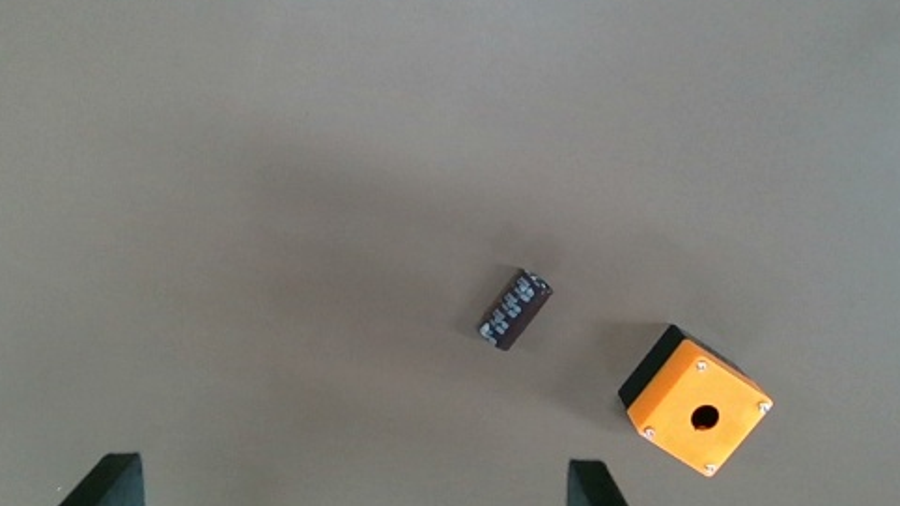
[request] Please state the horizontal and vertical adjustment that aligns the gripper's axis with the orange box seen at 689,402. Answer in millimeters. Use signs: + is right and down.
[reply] [224, 124]
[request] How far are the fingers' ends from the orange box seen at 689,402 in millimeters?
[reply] 443
